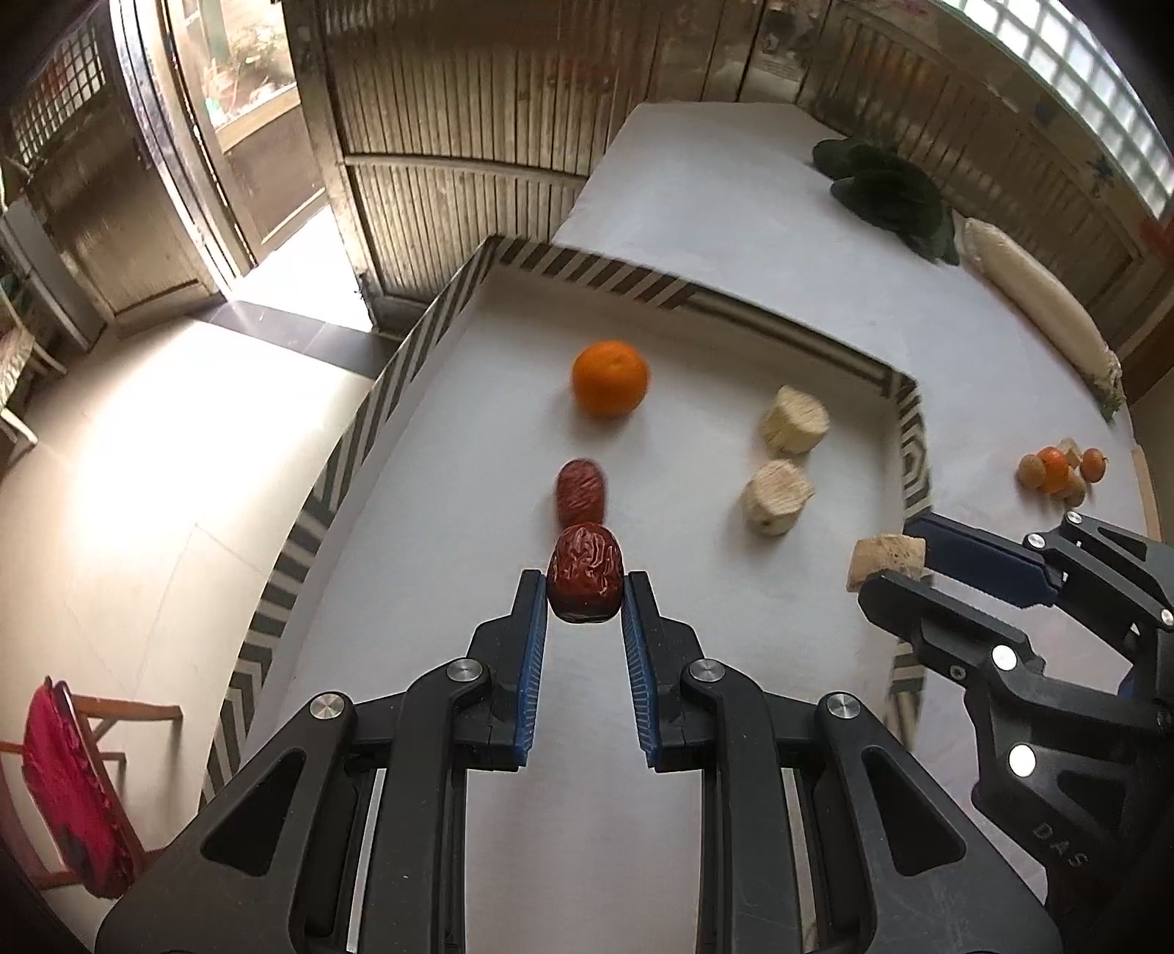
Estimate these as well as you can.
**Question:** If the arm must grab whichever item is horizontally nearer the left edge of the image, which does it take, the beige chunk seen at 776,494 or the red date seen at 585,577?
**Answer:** The red date

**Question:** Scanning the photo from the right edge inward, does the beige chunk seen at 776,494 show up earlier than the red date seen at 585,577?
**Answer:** Yes

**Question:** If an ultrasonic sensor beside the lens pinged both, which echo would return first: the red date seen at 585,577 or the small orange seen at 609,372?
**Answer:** The red date

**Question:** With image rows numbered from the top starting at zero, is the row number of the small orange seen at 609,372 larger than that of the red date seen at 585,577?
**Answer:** No

